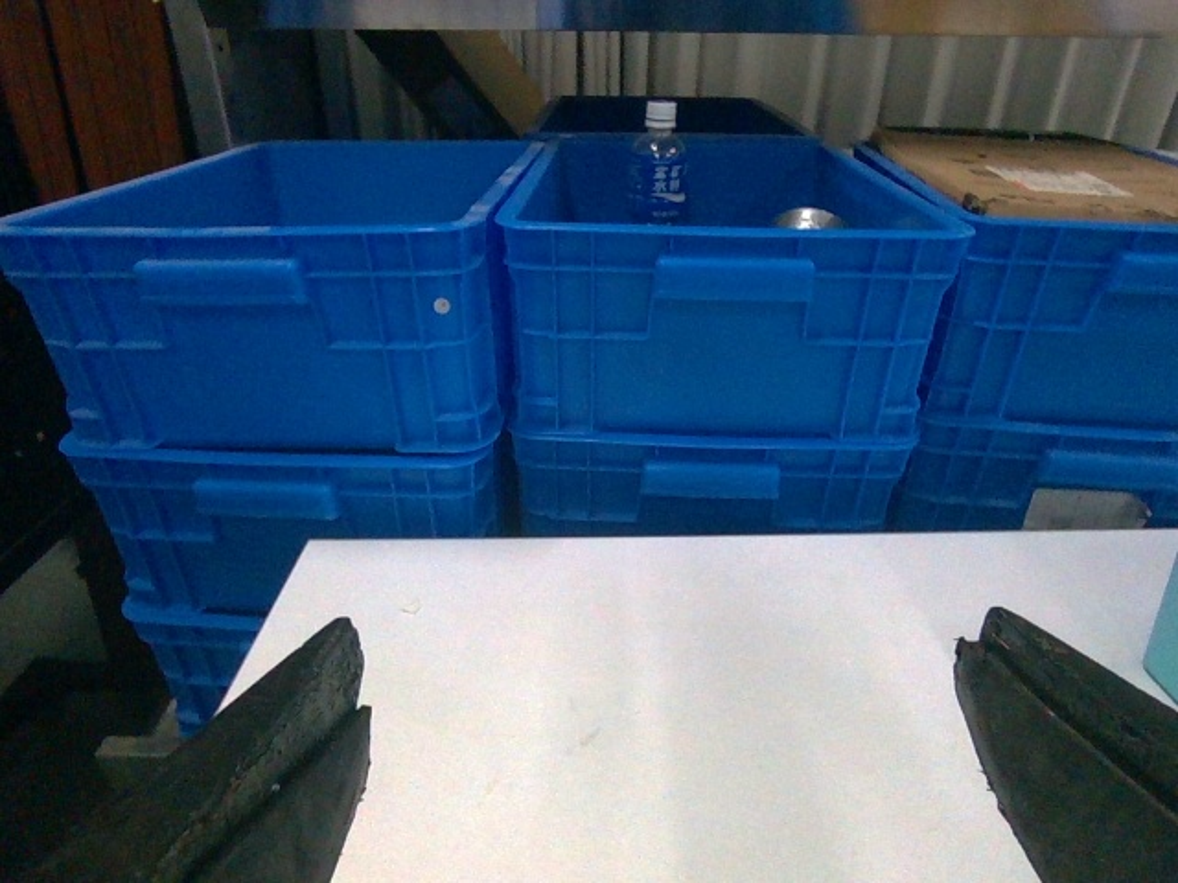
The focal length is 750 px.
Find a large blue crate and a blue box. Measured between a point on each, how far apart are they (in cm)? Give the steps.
Large blue crate: at (722, 322), depth ~ 51.5 cm
Blue box: at (210, 528), depth ~ 56.0 cm
Offset across the image ~ 40.6 cm
Depth offset = 56.0 - 51.5 = 4.5 cm
Distance = sqrt(offset across the image**2 + depth offset**2) = sqrt(40.6**2 + 4.5**2) = 40.8 cm
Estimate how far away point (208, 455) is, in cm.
52.8
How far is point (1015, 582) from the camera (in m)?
0.502
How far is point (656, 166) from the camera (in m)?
0.758
